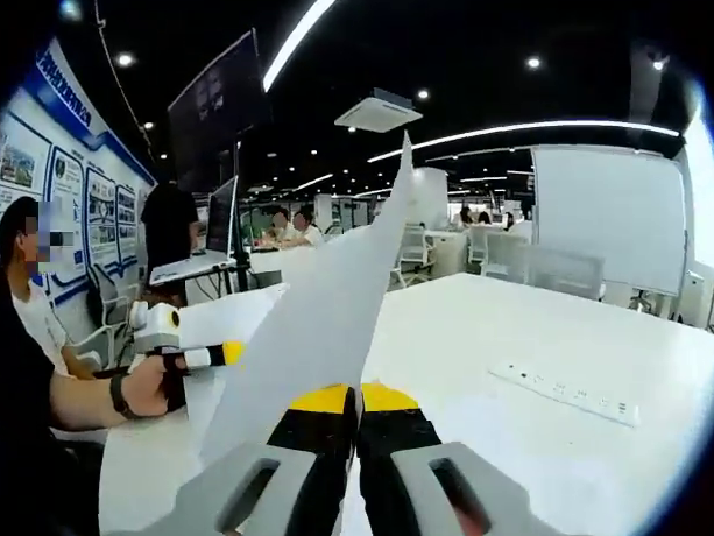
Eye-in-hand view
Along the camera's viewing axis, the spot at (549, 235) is 0.85 m out.
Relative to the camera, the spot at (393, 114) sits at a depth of 2.85 m.
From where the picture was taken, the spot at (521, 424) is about 0.21 m away.
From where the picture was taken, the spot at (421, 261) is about 3.28 m away.
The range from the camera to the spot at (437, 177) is 5.33 m.
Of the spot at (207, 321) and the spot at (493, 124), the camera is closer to the spot at (207, 321).
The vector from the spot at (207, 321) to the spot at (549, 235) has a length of 1.22 m.
